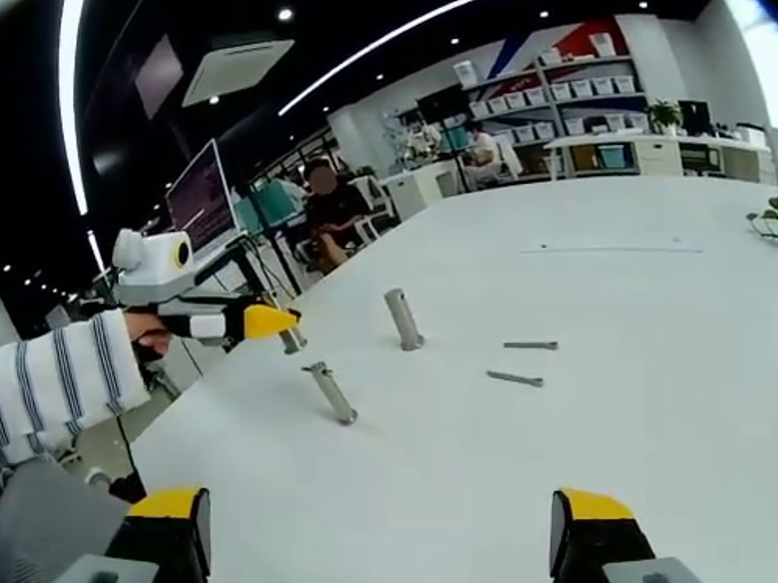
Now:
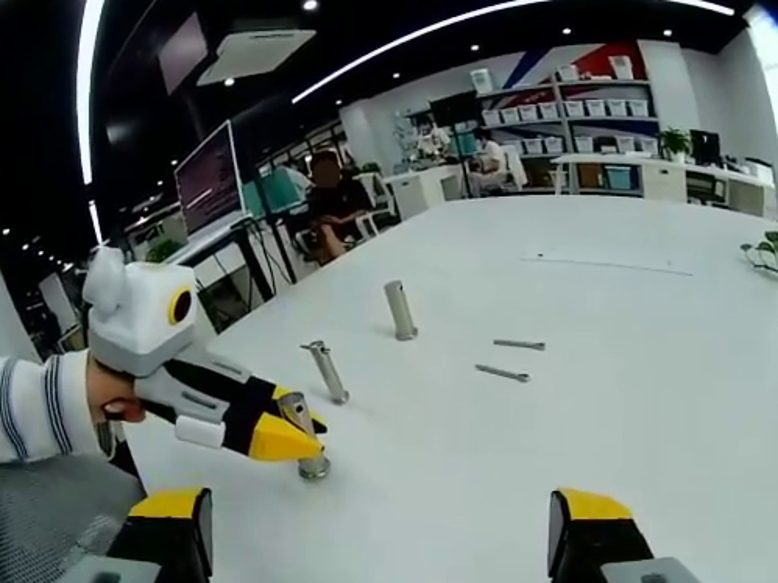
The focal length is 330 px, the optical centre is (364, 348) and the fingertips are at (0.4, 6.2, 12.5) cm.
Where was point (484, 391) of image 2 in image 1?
[495, 398]
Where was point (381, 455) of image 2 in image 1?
[390, 475]
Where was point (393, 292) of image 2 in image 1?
[394, 301]
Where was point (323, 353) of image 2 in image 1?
[325, 375]
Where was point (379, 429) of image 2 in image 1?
[388, 447]
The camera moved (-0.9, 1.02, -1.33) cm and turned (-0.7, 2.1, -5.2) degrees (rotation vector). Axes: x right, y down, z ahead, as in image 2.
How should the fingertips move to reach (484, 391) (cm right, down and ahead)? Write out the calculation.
Match in image 1: (495, 398)
Lens distortion: too large to triangulate
Depth ≈ 26.0 cm
Right of the camera ≈ 10.0 cm
Down from the camera ≈ 3.6 cm
Offset = (right, down, depth) − fingertips = (10.0, 3.6, 26.0) − (0.4, 6.2, 12.5) = (9.6, -2.6, 13.5) cm
Between the fingers? no
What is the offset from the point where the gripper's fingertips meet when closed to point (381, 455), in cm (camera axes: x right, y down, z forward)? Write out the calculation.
Match in image 1: (390, 475)
Lens distortion: too large to triangulate
Depth ≈ 23.7 cm
Right of the camera ≈ 1.2 cm
Down from the camera ≈ 8.0 cm
Offset = (right, down, depth) − fingertips = (1.2, 8.0, 23.7) − (0.4, 6.2, 12.5) = (0.8, 1.8, 11.2) cm
Between the fingers? no
